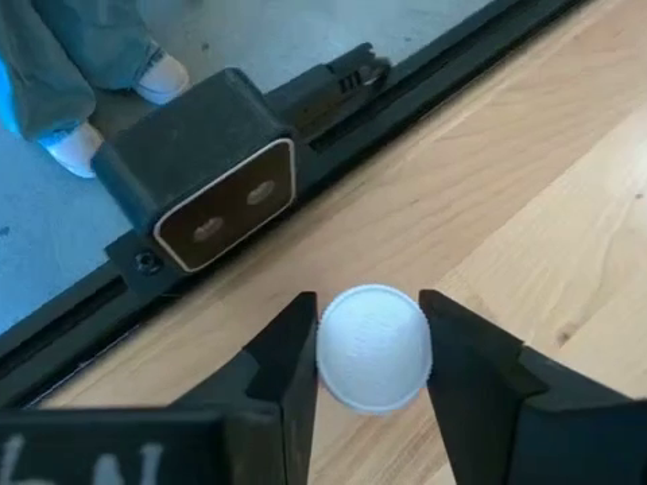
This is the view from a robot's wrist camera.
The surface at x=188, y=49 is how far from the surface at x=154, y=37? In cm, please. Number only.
9.3
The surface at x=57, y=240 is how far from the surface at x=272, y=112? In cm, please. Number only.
101.9
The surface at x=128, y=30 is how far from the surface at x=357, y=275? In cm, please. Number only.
94.8
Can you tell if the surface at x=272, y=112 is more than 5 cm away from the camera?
Yes
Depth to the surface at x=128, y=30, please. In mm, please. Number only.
892
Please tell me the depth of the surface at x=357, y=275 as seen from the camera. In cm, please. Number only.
16.2
